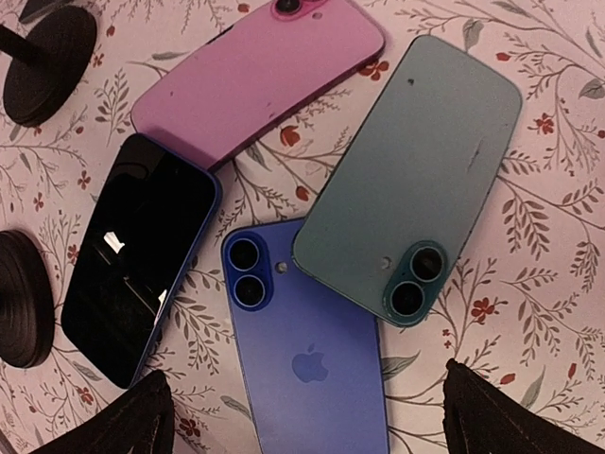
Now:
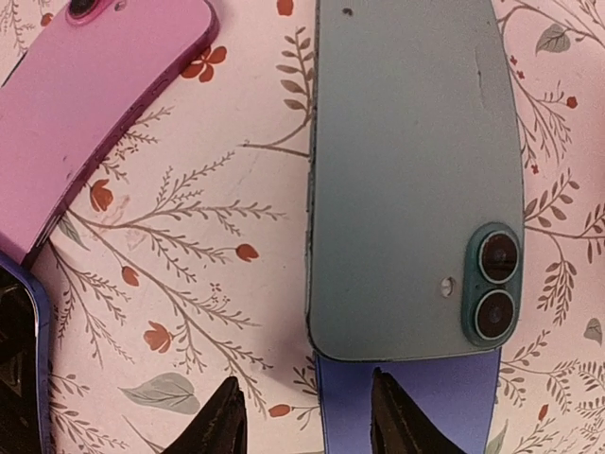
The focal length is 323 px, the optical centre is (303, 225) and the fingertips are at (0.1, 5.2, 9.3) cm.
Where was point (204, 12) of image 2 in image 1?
[378, 37]
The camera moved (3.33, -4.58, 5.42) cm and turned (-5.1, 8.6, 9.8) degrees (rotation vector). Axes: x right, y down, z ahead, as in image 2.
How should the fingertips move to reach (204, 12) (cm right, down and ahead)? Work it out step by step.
Match in image 1: (378, 37)
Lens distortion: too large to triangulate
Estimated depth ≈ 9.2 cm
Right of the camera ≈ -3.4 cm
Down from the camera ≈ -7.4 cm
Offset = (right, down, depth) − fingertips = (-3.4, -7.4, 9.2) − (0.1, 5.2, 9.3) = (-3.5, -12.6, -0.1) cm
Between the fingers? no
